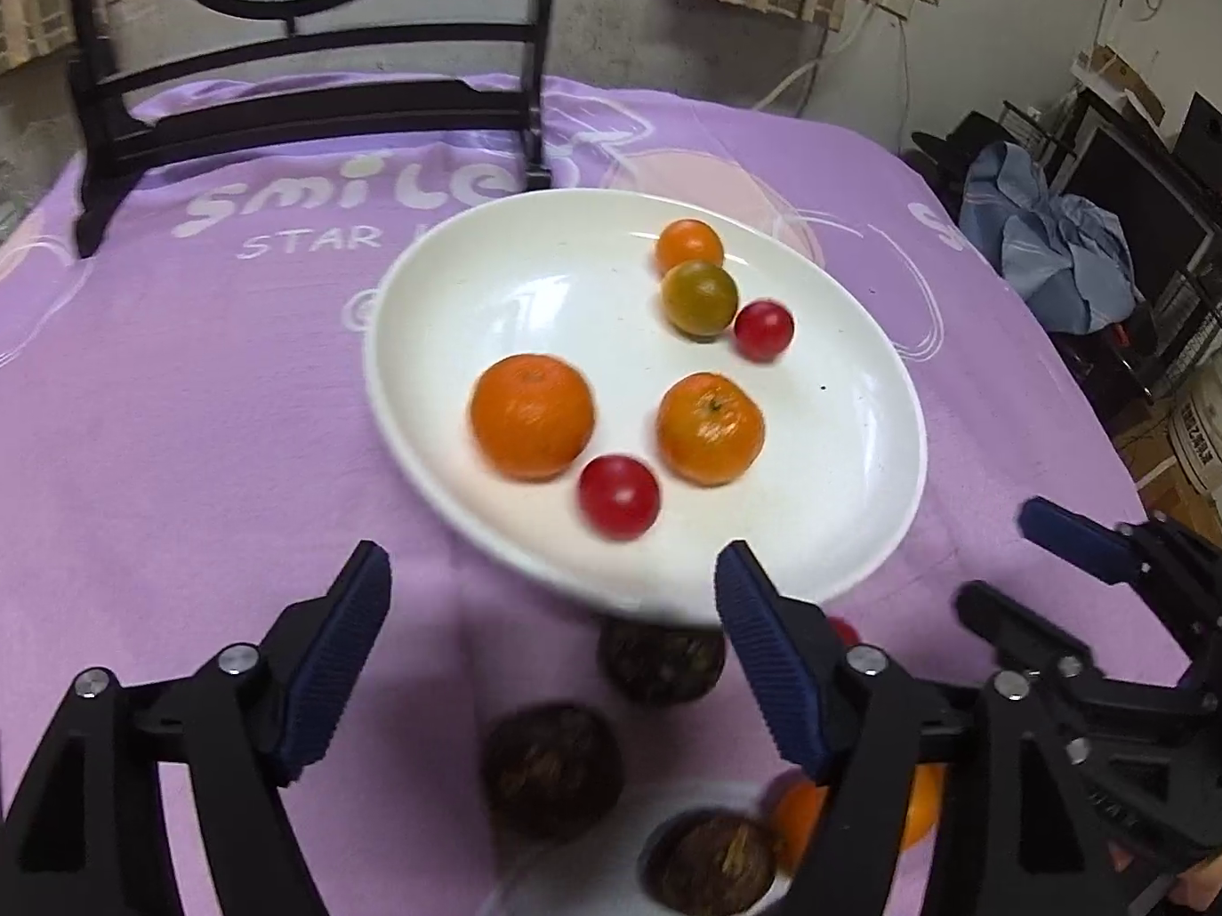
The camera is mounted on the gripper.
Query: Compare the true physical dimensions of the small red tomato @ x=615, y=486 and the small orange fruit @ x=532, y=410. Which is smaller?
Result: small red tomato
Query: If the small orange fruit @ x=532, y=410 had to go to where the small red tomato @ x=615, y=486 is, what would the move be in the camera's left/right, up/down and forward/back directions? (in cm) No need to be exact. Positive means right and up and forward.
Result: +3, -3, +0
